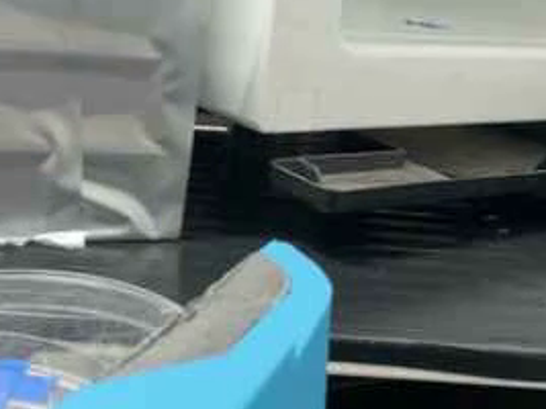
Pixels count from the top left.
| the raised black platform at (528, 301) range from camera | 32 centimeters |
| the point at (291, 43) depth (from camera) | 34 centimeters |
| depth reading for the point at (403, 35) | 41 centimeters |
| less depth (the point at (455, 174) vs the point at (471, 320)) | The point at (471, 320) |
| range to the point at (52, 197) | 33 centimeters |
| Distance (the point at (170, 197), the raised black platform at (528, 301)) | 14 centimeters |
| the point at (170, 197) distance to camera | 34 centimeters |
